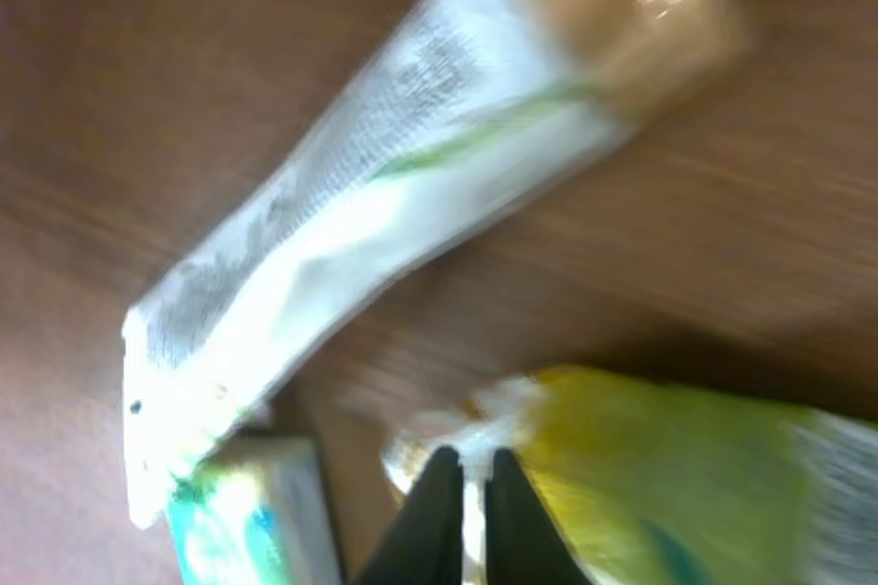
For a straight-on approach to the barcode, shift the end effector 3 inches to the right and 1 inch down.
